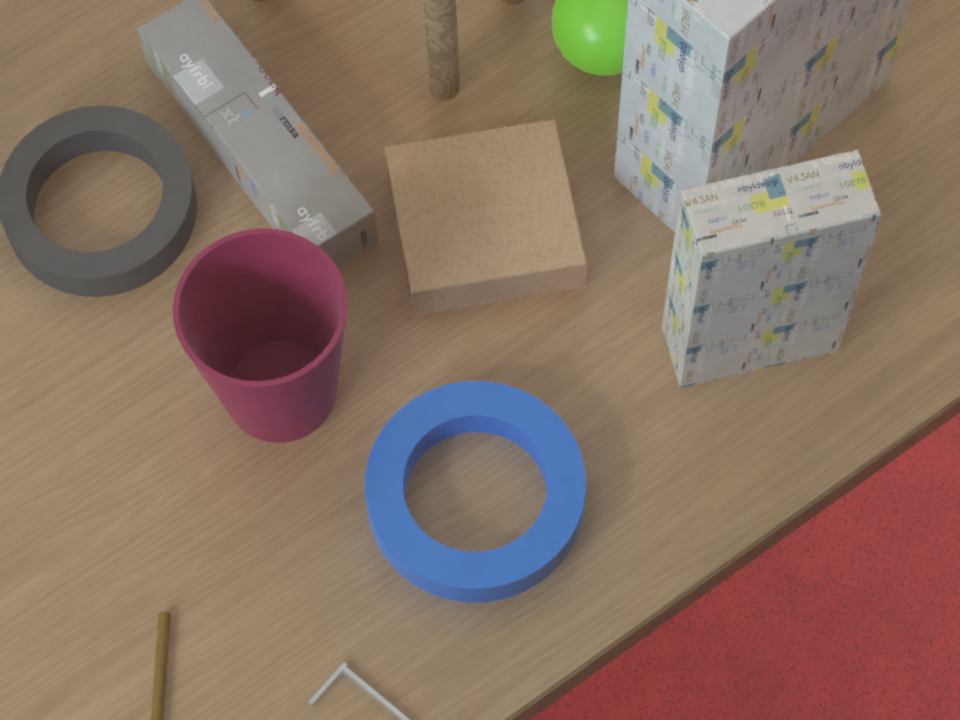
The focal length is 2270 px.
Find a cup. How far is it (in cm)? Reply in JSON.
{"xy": [265, 329], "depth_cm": 123.1}
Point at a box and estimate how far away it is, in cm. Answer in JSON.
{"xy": [256, 130], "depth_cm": 125.7}
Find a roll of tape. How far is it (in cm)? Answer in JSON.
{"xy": [451, 420], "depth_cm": 120.4}
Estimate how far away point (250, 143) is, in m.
1.254
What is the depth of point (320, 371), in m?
1.139
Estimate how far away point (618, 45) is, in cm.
126.9
